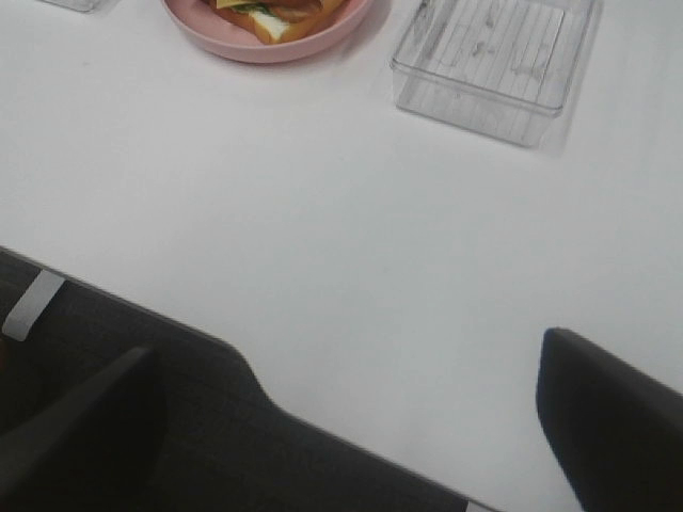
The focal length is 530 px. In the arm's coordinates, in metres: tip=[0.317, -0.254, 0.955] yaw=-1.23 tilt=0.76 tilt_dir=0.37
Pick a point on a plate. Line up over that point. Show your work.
Plate: pixel (215, 34)
Going straight down, the gripper lands at: (342, 429)
Gap right in the image ≈ -0.113 m
Gap up in the image ≈ 0.337 m
Image right, in the arm's axes = (cos(yaw), sin(yaw)) = (cos(-1.23), sin(-1.23)) = (0.334, -0.942)
Image up, in the arm's axes = (-sin(yaw), cos(yaw)) = (0.942, 0.334)
Move = gap right · image right + gap up · image up = -0.113 · (0.334, -0.942) + 0.337 · (0.942, 0.334) = (0.280, 0.219) m
New position = tip + move = (0.317, -0.254) + (0.280, 0.219) = (0.597, -0.035) m
Distance to move = √(0.280² + 0.219²) = 0.355 m
Lined up before moving (within 0.02 m)? 0.355 ≥ 0.02, so no
